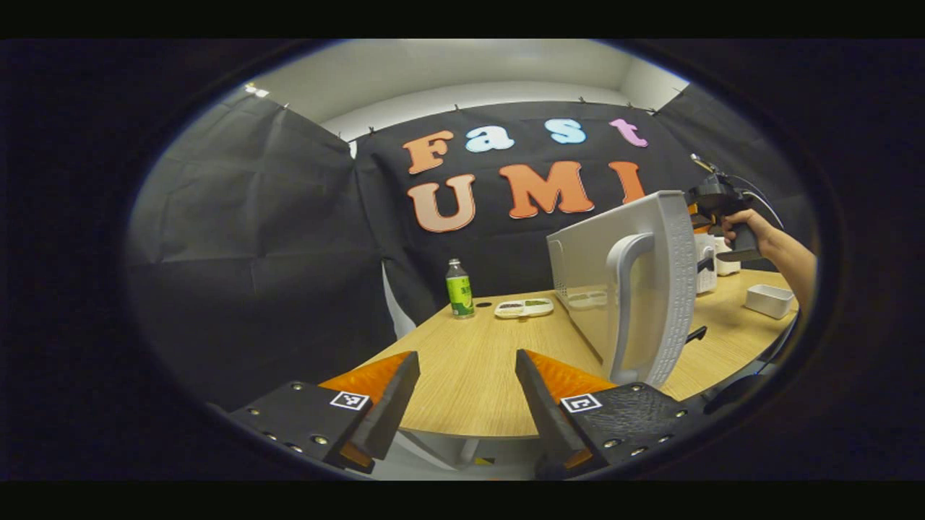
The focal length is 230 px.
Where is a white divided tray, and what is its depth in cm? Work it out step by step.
Position in the image: (525, 309)
Endpoints: (493, 311), (553, 306)
Apparent size = √((553 - 493)² + (311 - 306)²) = 60 px
Physical size ≈ 17.2 cm
Distance from the camera = focal length × physical size / apparent size = 230 × 17.2 / 60 = 65.9 cm
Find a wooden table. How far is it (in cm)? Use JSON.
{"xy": [469, 376], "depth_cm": 31.5}
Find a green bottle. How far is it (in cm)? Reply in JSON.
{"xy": [459, 289], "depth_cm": 62.4}
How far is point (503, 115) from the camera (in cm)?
86.6
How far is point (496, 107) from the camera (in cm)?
87.3
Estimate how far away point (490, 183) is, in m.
0.938
